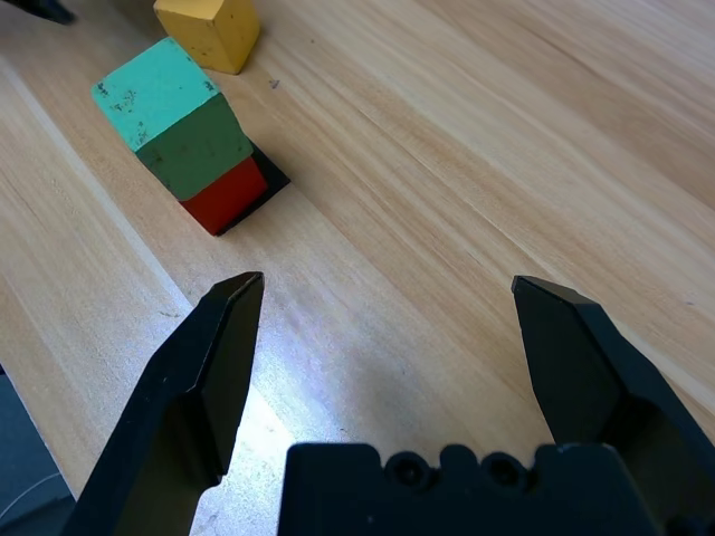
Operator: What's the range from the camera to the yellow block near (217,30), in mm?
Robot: approximately 236 mm
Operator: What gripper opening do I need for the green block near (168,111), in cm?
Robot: approximately 3.8 cm
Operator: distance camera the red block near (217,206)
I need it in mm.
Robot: approximately 213 mm
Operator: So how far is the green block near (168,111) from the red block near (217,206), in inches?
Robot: approximately 2.3 in
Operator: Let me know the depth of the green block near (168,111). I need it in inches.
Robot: approximately 6.3 in
